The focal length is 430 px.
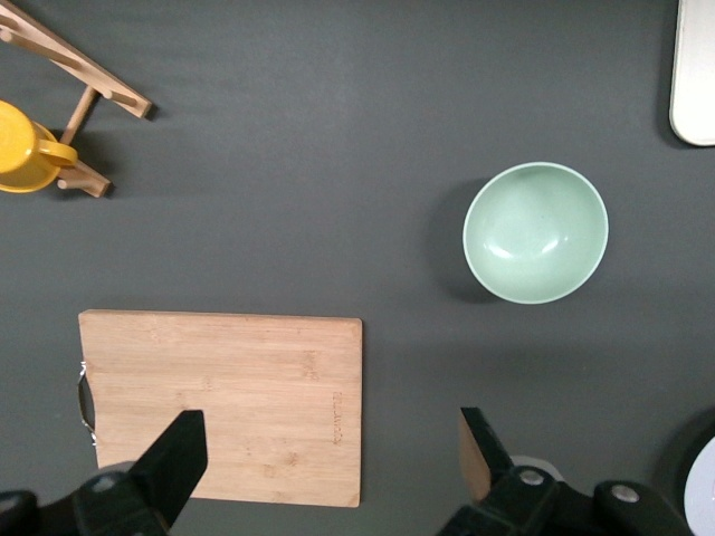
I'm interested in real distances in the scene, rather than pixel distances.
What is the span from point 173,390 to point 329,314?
0.690 ft

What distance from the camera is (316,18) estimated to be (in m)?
0.43

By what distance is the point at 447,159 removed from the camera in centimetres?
45.4

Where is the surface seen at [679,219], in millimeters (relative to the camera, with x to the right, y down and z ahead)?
(334, -56, 449)

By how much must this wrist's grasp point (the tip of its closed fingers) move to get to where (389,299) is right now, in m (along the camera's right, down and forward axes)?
(0.042, -0.032, 0.323)

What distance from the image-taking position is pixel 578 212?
0.42 metres

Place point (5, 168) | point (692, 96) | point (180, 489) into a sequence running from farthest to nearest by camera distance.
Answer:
point (692, 96) > point (5, 168) > point (180, 489)

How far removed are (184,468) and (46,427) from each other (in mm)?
561

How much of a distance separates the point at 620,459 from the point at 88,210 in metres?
0.68

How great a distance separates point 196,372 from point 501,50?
483 mm

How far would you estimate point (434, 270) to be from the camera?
0.48 metres

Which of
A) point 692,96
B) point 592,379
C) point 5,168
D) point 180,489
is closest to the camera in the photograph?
point 180,489

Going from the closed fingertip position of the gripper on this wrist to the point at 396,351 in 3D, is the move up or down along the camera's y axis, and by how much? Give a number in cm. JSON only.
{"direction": "down", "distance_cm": 2.8}

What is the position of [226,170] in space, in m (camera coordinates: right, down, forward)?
(-0.147, -0.112, 0.471)

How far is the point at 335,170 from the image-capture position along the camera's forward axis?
464 mm

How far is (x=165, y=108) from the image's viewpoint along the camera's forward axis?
46.3 centimetres

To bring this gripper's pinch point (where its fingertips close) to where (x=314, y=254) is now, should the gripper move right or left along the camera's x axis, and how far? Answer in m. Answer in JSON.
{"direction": "left", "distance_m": 0.041}

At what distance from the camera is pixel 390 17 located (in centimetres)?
43.1

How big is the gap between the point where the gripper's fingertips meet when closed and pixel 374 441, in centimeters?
38.7

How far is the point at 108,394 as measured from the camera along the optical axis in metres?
0.52

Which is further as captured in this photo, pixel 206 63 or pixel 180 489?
pixel 206 63

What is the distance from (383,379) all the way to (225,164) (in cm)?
30.1

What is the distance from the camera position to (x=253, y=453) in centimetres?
52.5

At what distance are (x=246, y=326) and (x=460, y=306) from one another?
0.24m

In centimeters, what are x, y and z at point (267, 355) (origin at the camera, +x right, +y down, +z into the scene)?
(-10.7, 9.5, 49.6)

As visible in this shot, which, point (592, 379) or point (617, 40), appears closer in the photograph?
point (617, 40)

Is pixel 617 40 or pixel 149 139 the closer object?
pixel 617 40
